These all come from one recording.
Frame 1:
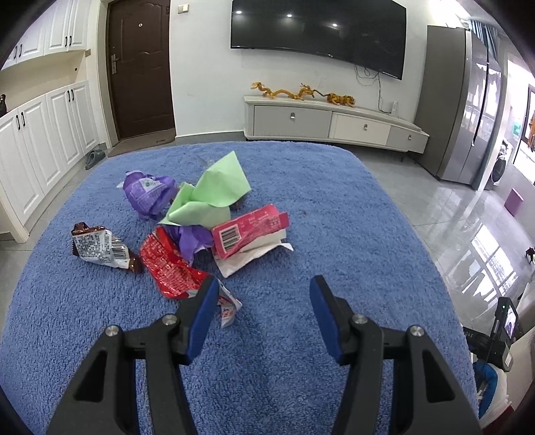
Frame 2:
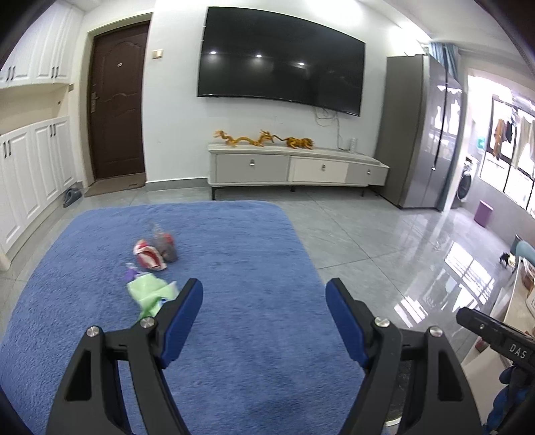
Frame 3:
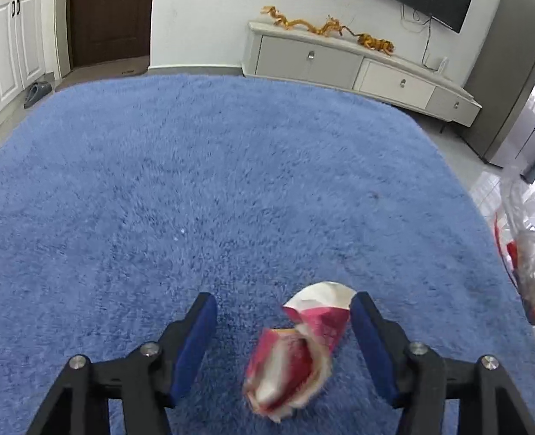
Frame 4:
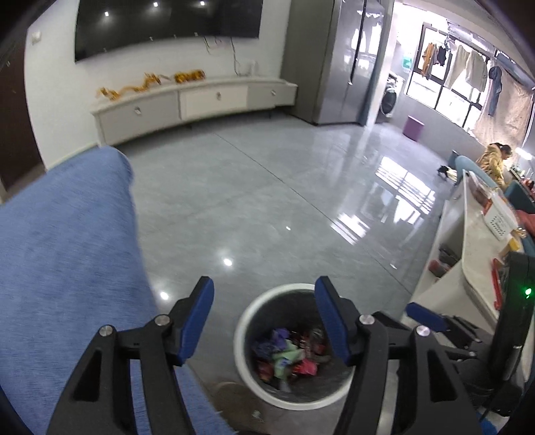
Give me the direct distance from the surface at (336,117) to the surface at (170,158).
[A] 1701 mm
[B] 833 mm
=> [A] 1701 mm
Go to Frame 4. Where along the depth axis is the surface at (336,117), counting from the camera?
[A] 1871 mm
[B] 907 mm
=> [A] 1871 mm
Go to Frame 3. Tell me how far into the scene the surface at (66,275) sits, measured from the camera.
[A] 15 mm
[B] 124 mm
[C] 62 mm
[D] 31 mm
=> [B] 124 mm
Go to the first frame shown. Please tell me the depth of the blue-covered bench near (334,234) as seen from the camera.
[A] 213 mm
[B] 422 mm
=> [A] 213 mm
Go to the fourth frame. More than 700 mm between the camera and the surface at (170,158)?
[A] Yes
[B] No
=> [A] Yes
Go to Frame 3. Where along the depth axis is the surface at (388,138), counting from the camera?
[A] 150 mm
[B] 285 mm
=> [B] 285 mm
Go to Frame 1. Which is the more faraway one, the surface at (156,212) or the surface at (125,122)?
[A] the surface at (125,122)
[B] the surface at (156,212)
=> [A] the surface at (125,122)
